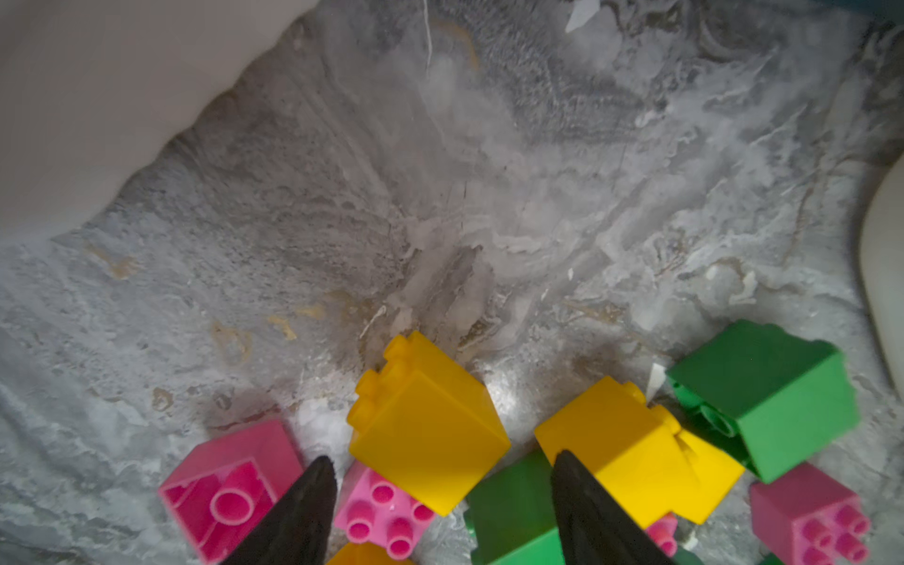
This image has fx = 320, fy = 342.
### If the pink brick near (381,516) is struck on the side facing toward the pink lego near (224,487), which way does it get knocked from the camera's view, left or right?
right

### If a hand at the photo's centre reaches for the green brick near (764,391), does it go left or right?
right

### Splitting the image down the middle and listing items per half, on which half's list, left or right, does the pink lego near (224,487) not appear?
right

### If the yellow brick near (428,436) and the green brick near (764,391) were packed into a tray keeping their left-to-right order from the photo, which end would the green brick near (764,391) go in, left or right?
right

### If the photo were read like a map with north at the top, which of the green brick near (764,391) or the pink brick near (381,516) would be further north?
the green brick

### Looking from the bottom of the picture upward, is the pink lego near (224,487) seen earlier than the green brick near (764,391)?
yes

